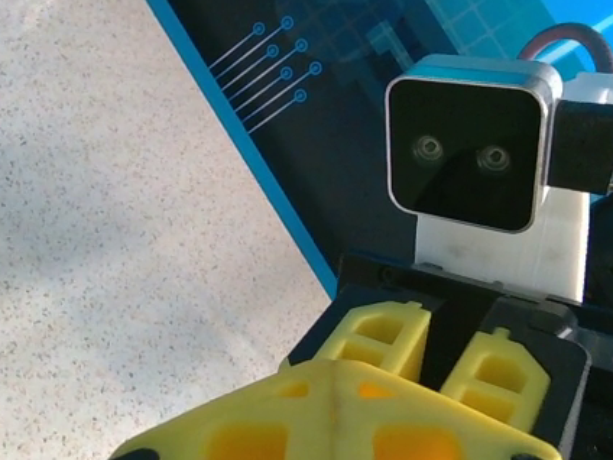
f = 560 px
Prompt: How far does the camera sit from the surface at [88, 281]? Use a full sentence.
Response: Looking through the camera, the surface at [88, 281] is about 44 cm away.

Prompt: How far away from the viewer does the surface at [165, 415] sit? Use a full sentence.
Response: The photo places the surface at [165, 415] at a depth of 44 cm.

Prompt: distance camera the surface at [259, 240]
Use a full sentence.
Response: From the viewpoint of this photo, the surface at [259, 240] is 67 cm away.

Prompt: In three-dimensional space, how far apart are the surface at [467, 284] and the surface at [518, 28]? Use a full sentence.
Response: Going straight from the surface at [467, 284] to the surface at [518, 28] covers 58 cm.

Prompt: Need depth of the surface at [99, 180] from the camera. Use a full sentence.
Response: The estimated depth of the surface at [99, 180] from the camera is 50 cm.

